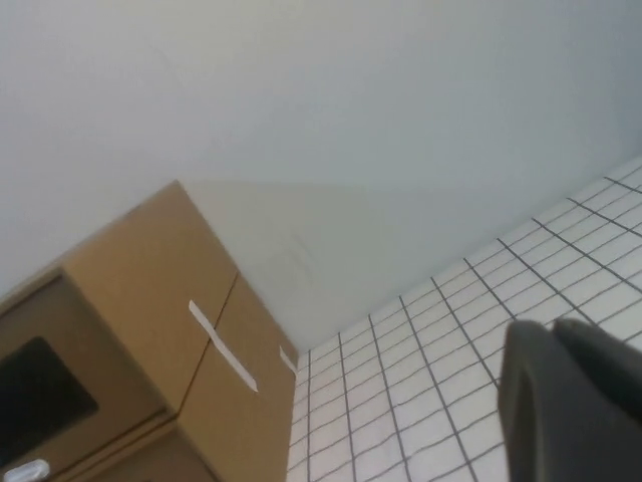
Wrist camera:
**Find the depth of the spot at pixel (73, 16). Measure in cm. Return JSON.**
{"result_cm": 64.2}

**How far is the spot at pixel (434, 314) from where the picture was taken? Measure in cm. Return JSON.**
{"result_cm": 67.0}

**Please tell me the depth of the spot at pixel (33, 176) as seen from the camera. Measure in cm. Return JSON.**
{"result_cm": 69.8}

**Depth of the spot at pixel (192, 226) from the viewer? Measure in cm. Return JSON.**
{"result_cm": 68.0}

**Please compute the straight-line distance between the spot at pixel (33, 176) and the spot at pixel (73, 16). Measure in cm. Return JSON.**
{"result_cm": 18.4}

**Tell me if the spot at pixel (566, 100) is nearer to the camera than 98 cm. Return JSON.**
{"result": true}

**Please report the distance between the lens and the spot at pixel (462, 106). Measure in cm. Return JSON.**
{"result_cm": 68.0}

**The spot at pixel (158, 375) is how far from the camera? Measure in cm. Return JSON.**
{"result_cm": 47.0}

